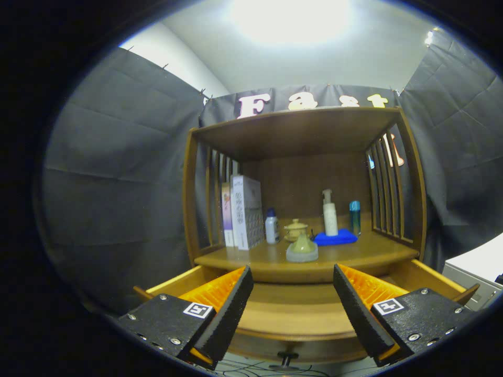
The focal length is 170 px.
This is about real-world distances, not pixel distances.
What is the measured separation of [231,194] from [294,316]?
0.434m

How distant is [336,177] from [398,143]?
0.760 m

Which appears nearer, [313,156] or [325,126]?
[325,126]

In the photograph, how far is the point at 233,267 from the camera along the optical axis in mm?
351

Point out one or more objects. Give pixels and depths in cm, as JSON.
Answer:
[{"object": "blue cloth", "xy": [335, 238], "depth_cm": 42.8}, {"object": "pale round-based bottle", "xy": [302, 248], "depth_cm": 34.4}, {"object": "pump bottle", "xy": [330, 212], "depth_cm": 51.3}]

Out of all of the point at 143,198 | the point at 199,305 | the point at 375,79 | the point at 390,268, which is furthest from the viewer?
the point at 375,79

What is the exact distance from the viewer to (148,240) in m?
0.784

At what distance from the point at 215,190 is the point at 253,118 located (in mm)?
278

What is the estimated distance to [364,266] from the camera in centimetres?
24.7

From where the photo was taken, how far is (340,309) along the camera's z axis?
0.223 m

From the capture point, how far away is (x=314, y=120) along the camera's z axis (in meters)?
0.363

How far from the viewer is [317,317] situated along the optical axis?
21.5 centimetres

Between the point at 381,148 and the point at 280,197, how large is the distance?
427 millimetres

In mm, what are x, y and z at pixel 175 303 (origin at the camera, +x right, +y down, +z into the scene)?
(-49, 72, 69)

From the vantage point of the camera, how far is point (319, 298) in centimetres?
28.5

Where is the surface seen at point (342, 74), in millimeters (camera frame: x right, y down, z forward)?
(1229, -2065, 1767)

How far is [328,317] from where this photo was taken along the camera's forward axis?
0.672 feet

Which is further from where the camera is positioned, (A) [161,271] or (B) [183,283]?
(A) [161,271]
